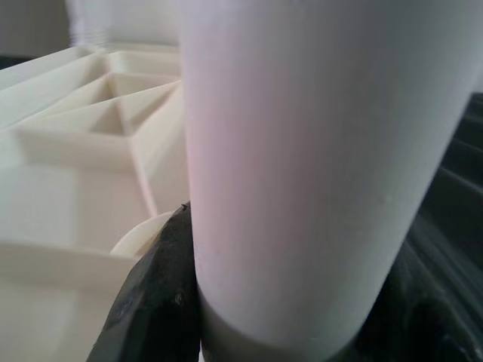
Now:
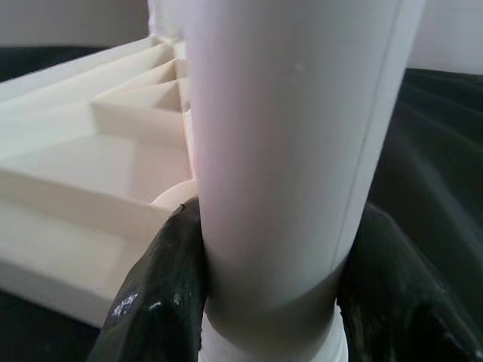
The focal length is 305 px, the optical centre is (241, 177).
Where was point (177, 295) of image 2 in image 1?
on the gripper
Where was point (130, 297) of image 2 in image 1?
on the gripper
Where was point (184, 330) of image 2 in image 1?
on the gripper
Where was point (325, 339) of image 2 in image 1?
out of view
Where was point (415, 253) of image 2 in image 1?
on the gripper
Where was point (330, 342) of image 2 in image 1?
out of view
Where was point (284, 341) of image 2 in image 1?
out of view
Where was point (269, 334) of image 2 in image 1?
out of view
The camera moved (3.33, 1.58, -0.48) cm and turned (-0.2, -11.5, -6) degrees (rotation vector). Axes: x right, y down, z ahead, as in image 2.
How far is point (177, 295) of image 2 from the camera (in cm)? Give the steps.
Same point in image 1: it moves with the camera, so can't triangulate
Estimated depth ≈ 5.8 cm
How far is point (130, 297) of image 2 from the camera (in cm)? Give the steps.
Same point in image 1: it moves with the camera, so can't triangulate
Estimated depth ≈ 5.9 cm
